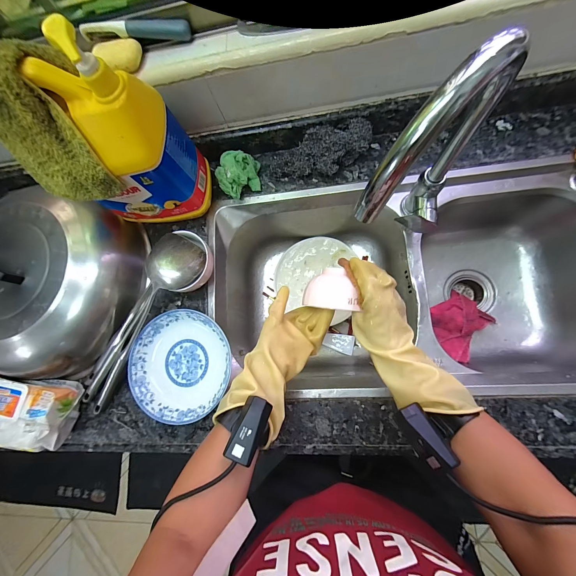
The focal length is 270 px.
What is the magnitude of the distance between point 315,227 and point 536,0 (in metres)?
0.465

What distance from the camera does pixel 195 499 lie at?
28.8cm

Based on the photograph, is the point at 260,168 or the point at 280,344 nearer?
the point at 280,344

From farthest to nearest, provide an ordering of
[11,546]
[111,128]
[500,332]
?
[11,546], [500,332], [111,128]

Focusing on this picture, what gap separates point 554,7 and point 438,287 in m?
0.470

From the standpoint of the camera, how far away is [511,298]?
2.022 feet

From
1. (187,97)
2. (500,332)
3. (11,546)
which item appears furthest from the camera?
(11,546)

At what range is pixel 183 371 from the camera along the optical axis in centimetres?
49.8

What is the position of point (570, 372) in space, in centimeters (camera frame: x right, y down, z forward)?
(46.2, 13.8, 43.6)

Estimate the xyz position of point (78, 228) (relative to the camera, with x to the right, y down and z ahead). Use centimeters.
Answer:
(-39.6, -11.2, 50.7)

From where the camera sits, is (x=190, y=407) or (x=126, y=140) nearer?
(x=126, y=140)

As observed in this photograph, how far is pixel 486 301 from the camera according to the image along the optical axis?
634 mm

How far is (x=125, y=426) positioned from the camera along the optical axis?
507mm

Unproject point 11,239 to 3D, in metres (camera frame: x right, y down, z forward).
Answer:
(-0.521, -0.092, 0.503)

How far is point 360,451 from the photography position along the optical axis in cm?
43.5

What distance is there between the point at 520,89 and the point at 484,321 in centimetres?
43.9

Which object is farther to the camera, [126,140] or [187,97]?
[187,97]

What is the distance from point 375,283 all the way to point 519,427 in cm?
32.9

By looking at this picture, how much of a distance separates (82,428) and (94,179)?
468mm

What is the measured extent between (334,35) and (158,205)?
0.376 metres

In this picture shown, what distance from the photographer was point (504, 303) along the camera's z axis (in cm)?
61.7

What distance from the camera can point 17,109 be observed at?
1.012ft

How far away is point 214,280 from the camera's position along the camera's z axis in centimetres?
53.5
